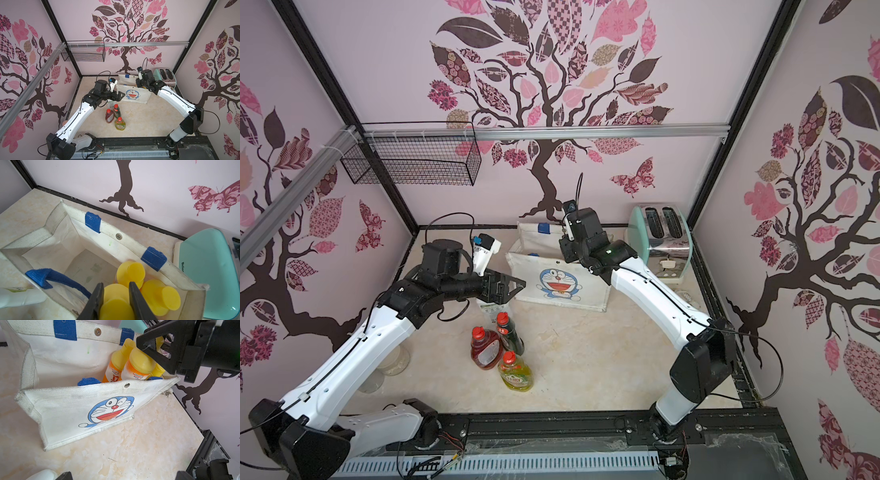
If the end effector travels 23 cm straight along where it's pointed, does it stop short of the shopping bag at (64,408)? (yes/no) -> no
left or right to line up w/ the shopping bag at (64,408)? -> left
